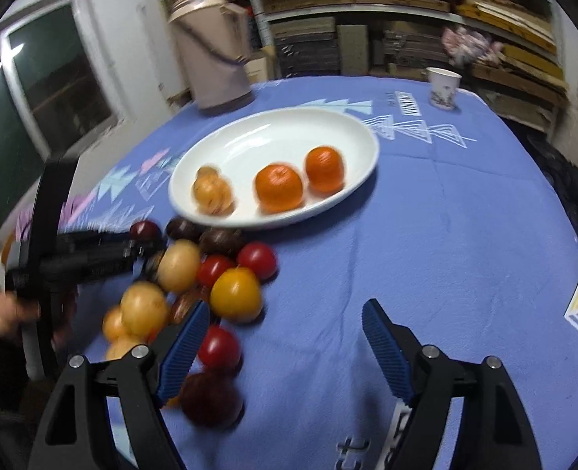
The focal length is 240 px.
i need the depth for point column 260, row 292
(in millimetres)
163 millimeters
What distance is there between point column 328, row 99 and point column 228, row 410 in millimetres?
553 millimeters
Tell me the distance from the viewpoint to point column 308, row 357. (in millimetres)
147 millimeters
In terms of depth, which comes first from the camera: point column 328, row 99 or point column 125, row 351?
Point column 125, row 351
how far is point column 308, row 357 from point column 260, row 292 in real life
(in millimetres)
56 millimeters
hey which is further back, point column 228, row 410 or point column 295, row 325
Point column 295, row 325
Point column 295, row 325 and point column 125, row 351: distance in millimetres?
132 millimeters
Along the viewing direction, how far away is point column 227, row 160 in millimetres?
333 millimeters
